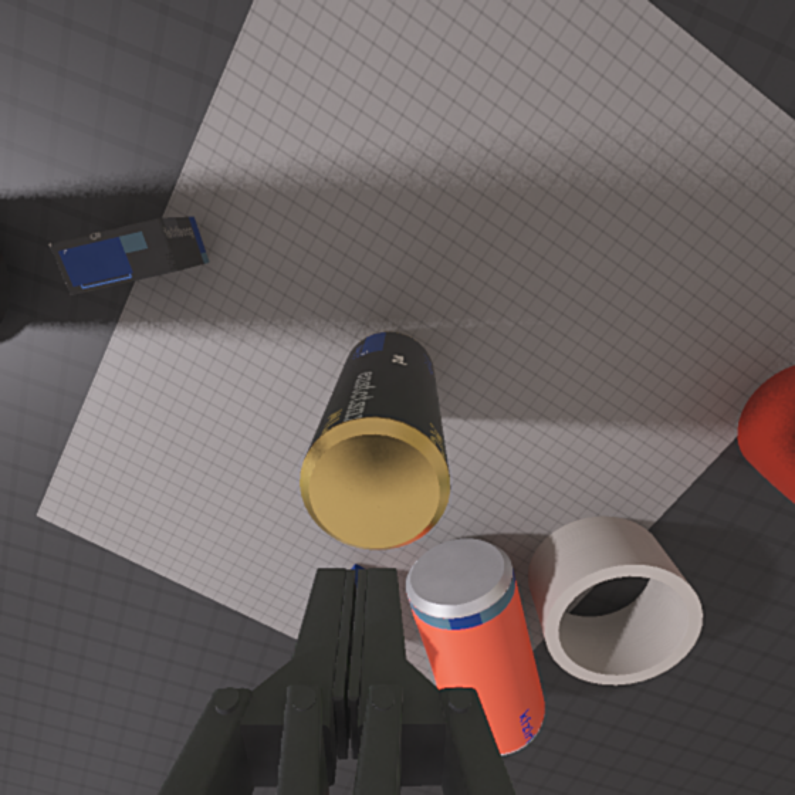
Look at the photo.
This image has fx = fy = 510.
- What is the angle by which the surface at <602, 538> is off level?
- 90 degrees
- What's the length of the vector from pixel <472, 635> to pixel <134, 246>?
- 0.266 meters
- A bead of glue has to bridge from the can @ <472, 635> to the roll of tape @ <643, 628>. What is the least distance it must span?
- 0.009 meters
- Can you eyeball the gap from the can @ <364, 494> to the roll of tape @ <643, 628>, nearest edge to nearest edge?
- 0.127 meters
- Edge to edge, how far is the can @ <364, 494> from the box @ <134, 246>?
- 0.091 meters
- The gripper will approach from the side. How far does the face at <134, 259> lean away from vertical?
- 90 degrees
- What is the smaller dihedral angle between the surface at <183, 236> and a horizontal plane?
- 90 degrees
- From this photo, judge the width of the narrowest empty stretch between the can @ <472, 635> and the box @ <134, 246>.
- 0.216 meters
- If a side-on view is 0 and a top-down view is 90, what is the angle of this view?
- 69 degrees
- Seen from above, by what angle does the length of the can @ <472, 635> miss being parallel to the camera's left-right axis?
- 75 degrees
